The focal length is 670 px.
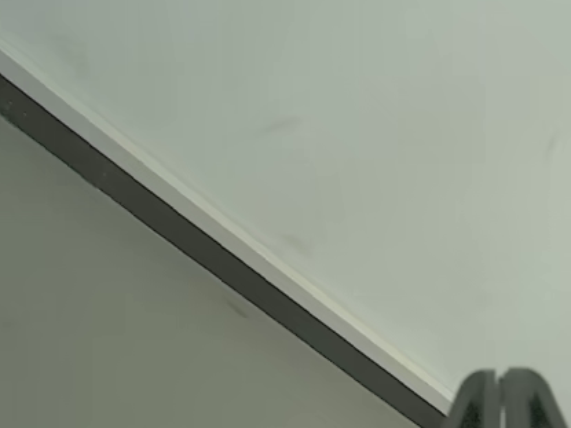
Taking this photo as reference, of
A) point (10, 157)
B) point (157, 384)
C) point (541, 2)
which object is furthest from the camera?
point (10, 157)

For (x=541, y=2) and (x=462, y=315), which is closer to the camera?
(x=541, y=2)

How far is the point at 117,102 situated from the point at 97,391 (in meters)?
0.291

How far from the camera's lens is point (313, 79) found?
678 mm

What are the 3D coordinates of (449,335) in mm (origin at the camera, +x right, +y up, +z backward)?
(182, -135, -747)

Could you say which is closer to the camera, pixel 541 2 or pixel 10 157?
pixel 541 2

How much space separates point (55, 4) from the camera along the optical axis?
0.739 metres

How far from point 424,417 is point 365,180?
31.7 cm

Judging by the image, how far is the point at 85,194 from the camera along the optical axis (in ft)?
2.621

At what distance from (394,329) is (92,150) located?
364mm

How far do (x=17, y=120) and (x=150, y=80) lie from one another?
0.515ft

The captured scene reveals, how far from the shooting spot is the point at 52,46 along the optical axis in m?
0.759

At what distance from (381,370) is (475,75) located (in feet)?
1.196

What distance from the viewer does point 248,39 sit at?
2.243 ft

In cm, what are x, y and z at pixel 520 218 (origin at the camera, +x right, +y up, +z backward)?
(23.3, 0.1, -65.7)

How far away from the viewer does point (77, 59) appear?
757 mm

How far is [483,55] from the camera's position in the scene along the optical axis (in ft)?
1.998

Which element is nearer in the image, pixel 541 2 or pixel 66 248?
pixel 541 2

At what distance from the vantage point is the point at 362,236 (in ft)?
2.396

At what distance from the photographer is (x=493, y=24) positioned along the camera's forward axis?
0.594 meters

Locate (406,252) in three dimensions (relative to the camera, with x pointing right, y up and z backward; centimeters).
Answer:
(12.7, -3.8, -72.1)

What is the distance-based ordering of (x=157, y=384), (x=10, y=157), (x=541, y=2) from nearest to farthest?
(x=541, y=2) < (x=157, y=384) < (x=10, y=157)

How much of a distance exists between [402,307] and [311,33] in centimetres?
29.8
